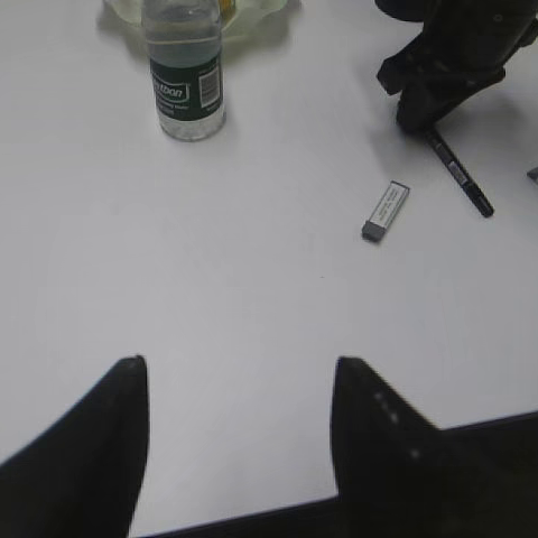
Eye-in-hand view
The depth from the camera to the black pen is 46.2 cm.
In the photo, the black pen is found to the right of the gripper.
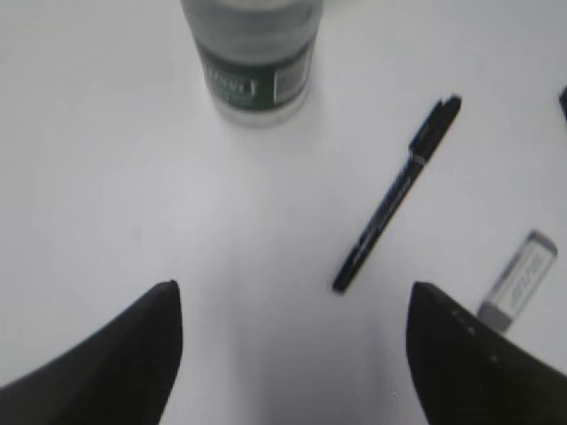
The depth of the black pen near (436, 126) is 25.1 cm.
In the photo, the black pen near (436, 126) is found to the right of the gripper.
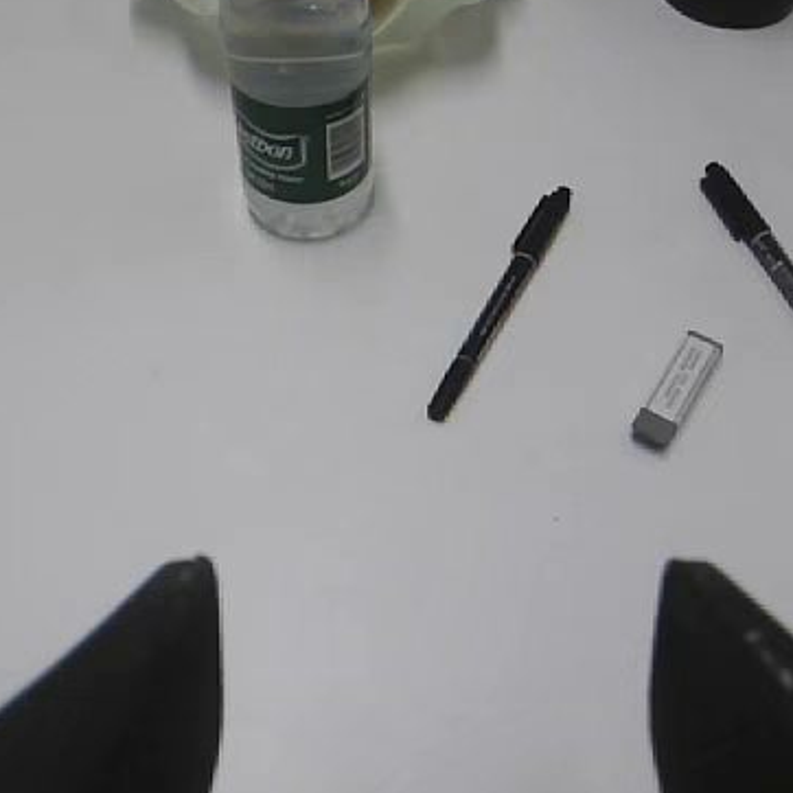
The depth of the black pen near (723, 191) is 49.8 cm.
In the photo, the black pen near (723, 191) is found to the right of the gripper.
